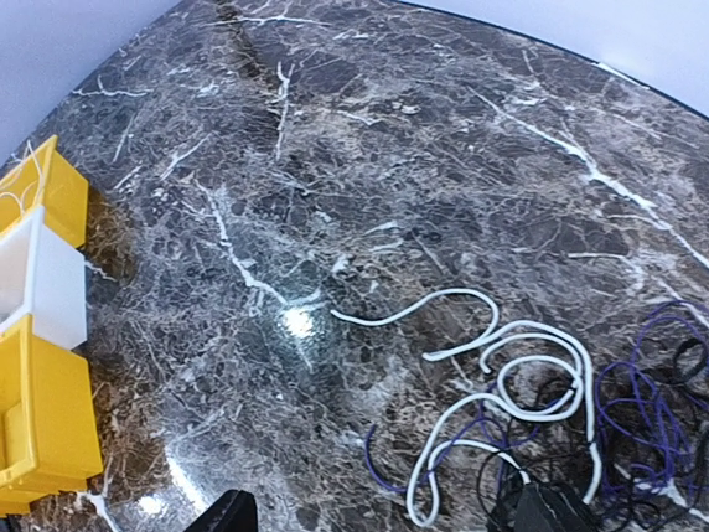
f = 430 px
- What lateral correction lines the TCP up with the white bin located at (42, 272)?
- That's 28.7 cm to the left.
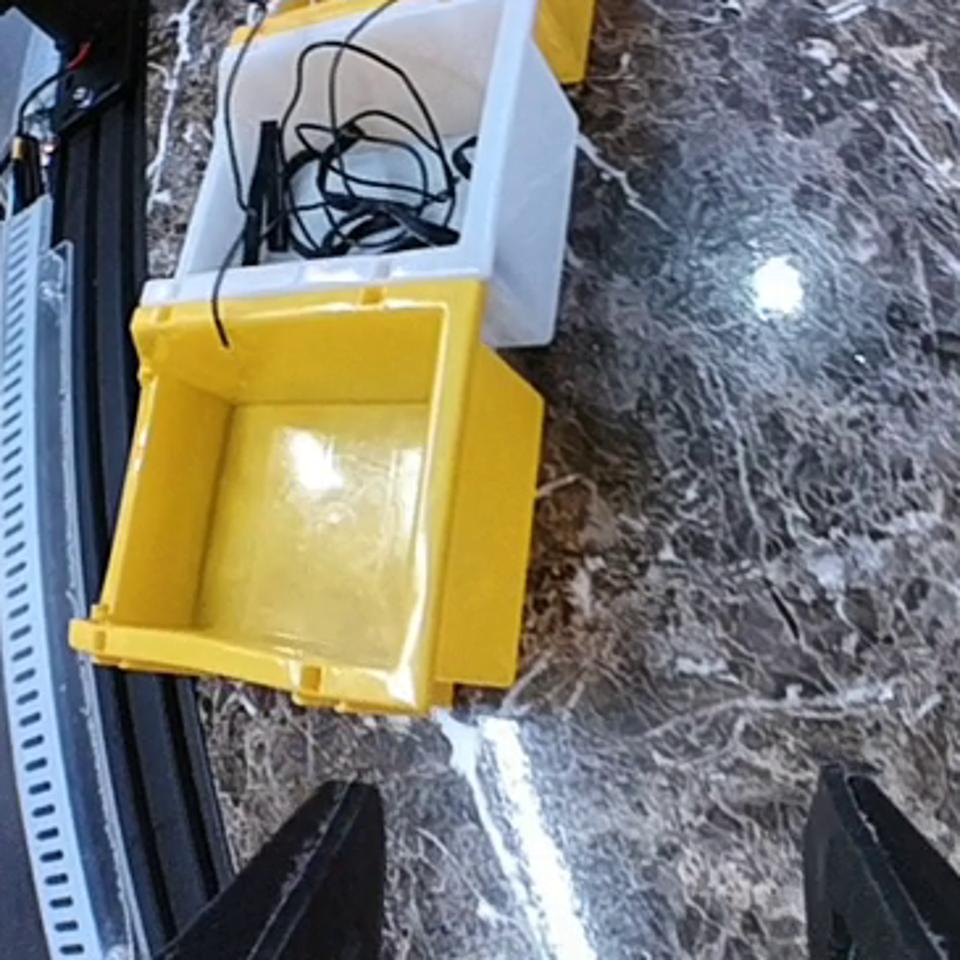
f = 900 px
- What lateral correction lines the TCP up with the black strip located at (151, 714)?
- That's 18.3 cm to the left.
